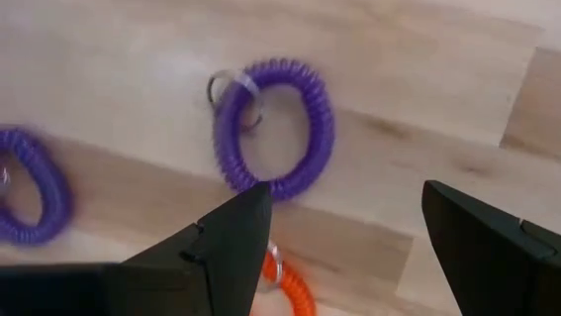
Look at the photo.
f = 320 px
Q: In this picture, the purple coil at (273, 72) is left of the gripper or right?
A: Left.
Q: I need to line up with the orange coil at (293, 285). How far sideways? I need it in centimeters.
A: 2 cm to the left.
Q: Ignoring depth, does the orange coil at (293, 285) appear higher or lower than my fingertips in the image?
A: Lower.
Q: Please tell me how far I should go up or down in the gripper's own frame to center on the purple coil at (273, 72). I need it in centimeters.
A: 4 cm up.
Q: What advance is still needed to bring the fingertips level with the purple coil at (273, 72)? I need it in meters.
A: 0.03 m.
